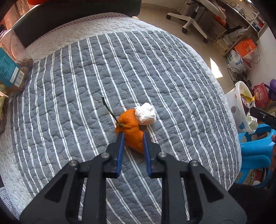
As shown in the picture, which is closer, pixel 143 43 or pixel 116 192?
pixel 116 192

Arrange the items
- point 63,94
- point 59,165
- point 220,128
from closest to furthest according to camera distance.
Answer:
point 59,165 < point 63,94 < point 220,128

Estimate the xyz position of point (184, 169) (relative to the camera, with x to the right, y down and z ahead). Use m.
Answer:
(0.039, 0.047, 0.064)

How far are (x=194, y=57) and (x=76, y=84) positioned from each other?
0.290 m

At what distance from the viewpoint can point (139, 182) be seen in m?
0.126

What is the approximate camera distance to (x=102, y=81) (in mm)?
168

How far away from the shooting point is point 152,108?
153 mm

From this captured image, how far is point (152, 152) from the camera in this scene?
82mm

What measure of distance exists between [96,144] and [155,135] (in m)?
0.087

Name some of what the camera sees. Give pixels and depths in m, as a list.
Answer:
- orange peel (132,132): 0.128 m
- white crumpled tissue (146,116): 0.139 m
- quilt (155,69): 0.193 m

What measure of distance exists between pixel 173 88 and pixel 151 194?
7.42 inches

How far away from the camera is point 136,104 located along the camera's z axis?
16.6cm

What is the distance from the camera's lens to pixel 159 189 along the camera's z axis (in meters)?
0.125

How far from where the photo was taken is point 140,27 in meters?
0.231

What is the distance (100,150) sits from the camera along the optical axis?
0.445ft

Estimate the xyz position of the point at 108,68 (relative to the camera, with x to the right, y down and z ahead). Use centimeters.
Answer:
(-4.3, -7.0, 17.6)

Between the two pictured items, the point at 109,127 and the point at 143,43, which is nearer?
the point at 109,127

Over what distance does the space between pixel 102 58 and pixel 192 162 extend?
0.206 m
